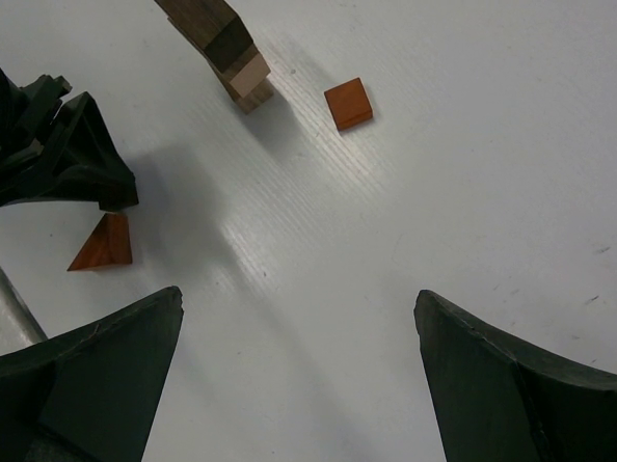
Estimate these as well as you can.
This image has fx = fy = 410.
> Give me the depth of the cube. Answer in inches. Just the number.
12.3
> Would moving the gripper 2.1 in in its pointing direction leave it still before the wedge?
yes
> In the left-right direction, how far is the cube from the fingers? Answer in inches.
1.2 to the right
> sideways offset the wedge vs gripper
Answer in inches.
6.5 to the left
